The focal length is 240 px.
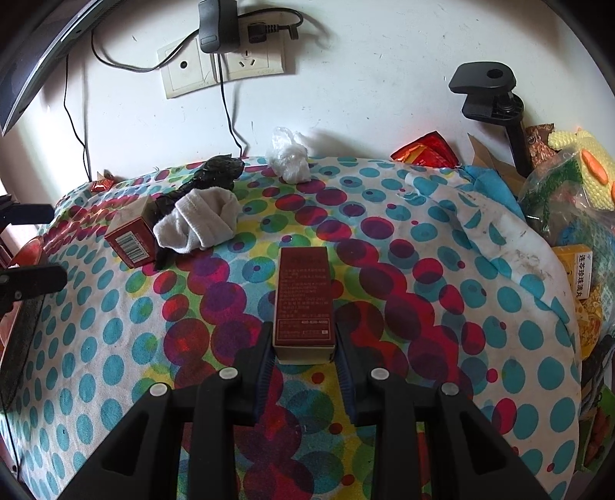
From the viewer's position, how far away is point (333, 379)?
0.373 ft

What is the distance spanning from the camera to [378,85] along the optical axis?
0.207m

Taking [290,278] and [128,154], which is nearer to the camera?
[290,278]

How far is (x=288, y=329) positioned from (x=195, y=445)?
0.217 feet

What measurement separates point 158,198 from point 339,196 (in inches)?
6.65

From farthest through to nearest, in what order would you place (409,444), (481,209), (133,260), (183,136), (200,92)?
1. (183,136)
2. (200,92)
3. (133,260)
4. (481,209)
5. (409,444)

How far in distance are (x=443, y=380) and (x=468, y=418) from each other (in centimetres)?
6.3

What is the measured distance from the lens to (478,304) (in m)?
0.131

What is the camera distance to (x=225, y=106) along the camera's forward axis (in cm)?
24.1

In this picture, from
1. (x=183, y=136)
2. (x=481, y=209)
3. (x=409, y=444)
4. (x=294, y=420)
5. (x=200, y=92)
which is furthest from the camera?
(x=183, y=136)

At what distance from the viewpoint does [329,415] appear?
10.1 centimetres

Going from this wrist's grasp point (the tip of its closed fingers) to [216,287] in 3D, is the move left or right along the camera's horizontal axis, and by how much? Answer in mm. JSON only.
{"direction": "left", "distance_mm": 63}

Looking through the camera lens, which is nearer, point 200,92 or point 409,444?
point 409,444

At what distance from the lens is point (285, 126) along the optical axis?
0.869 ft

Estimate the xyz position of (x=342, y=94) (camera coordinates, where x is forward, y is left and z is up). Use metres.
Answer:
(0.224, -0.047, 0.203)

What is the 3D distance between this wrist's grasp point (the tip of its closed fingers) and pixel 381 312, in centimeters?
4.9

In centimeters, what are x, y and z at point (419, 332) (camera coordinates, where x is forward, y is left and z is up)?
(12.5, -7.0, -4.0)

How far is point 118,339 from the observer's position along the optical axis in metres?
0.133

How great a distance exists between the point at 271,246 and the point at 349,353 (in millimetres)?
114

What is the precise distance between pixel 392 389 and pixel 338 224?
14.9 cm

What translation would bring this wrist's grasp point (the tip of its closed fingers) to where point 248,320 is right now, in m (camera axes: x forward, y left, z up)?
(0.013, 0.035, 0.002)

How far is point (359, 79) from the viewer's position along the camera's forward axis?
0.205 meters

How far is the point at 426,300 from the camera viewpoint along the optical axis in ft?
0.457

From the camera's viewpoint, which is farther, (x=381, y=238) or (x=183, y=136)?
(x=183, y=136)

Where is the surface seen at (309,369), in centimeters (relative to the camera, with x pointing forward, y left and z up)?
(11.9, -0.3, -5.6)

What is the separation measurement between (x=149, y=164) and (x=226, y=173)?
0.782 feet

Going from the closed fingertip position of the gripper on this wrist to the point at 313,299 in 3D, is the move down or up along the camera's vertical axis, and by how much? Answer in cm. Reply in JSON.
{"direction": "up", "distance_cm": 2.0}
